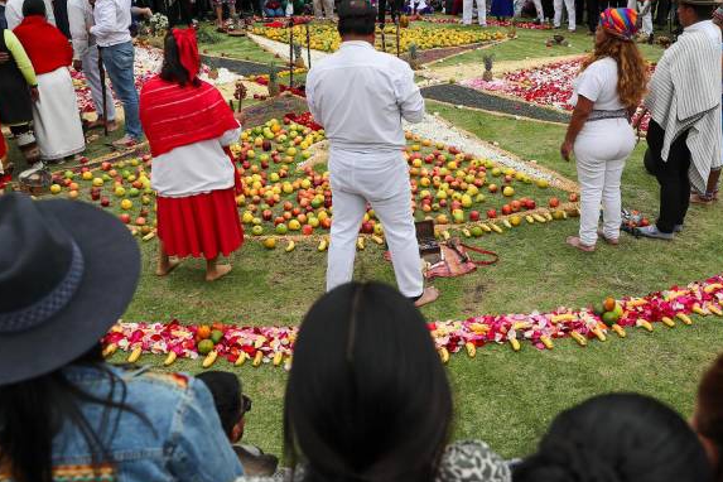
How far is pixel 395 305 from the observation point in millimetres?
1808

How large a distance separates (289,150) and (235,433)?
5996 mm

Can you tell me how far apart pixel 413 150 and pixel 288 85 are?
13.1 ft

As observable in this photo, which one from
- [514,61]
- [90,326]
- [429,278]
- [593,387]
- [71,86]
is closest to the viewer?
[90,326]

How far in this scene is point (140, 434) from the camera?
1944mm

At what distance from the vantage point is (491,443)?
4233 mm

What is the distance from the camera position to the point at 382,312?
177 cm

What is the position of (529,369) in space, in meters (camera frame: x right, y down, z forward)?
(1.22, 0.93, 4.90)

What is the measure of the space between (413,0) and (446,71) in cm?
733

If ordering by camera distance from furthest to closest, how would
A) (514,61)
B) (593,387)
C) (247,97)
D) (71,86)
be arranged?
1. (514,61)
2. (247,97)
3. (71,86)
4. (593,387)

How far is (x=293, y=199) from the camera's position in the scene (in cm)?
797

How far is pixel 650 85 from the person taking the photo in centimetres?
618

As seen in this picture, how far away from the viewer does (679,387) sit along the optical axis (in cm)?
462

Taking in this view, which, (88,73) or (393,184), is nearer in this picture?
(393,184)

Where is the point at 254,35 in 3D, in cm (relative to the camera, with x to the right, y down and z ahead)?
(-268, -514, 1688)

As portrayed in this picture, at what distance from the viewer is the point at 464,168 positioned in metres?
8.38

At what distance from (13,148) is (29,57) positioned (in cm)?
166

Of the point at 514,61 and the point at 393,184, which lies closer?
the point at 393,184

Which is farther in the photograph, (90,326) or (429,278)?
(429,278)

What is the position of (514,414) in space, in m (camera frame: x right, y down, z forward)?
(1.01, 1.14, 4.47)

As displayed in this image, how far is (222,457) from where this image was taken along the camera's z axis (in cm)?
214

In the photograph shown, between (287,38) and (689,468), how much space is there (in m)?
15.6

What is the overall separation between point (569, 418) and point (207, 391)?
1079 mm
